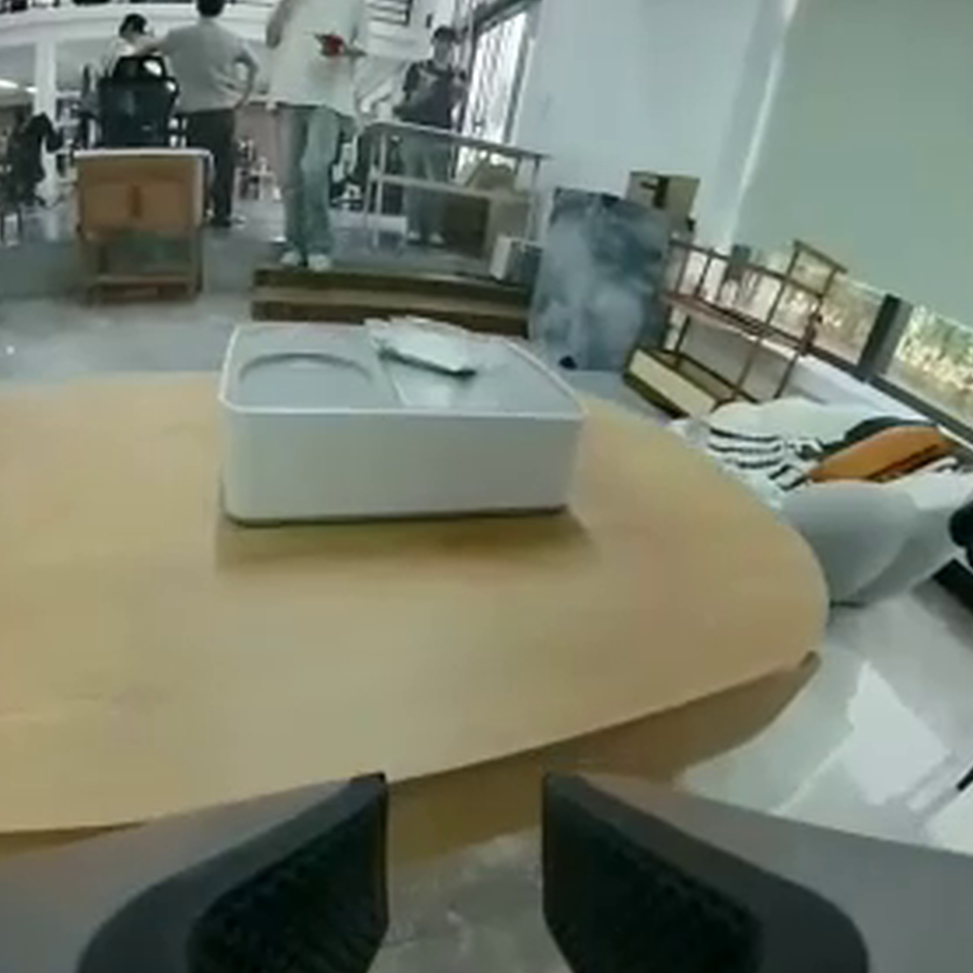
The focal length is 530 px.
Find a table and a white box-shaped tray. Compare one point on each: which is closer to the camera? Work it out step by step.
Table: pixel (47, 628), depth: about 24.0 cm
White box-shaped tray: pixel (397, 432), depth: about 33.4 cm
Compare the depths: 24.0 < 33.4
Closer: table
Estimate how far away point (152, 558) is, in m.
0.30
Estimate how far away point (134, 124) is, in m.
2.52
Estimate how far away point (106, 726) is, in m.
0.21
